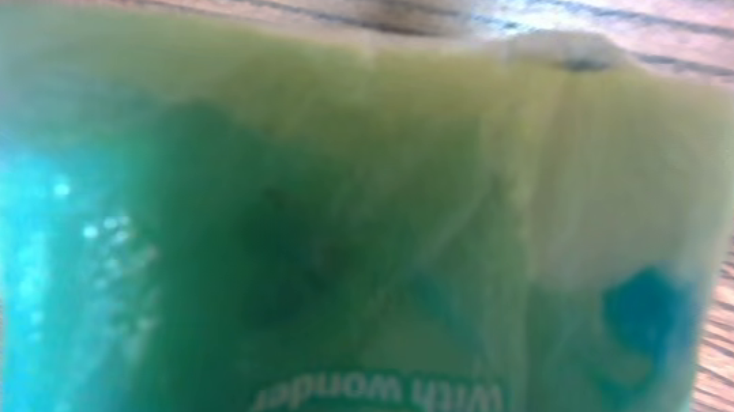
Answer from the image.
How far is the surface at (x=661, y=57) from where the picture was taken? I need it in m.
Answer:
0.126
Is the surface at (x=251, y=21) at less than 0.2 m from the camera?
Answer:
Yes.
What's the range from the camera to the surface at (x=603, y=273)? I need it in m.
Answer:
0.141
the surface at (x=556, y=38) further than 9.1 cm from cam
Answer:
Yes.
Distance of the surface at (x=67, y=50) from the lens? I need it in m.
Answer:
0.139
